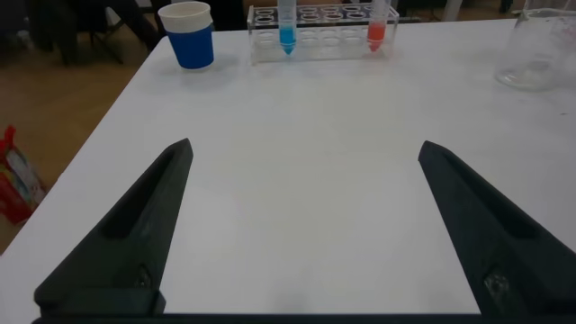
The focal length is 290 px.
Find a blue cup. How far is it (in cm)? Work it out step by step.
Pixel: (184, 37)
Opposite edges: (169, 38), (210, 32)
Apparent span = sqrt((210 - 169)^2 + (38 - 32)^2) = 41 px
Actual span ≈ 6.2 cm
Depth = focal length * actual span / apparent span = 290 * 6.2 / 41 = 43.9 cm
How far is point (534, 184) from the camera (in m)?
0.285
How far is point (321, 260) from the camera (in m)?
0.233
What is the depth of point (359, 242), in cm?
24.3
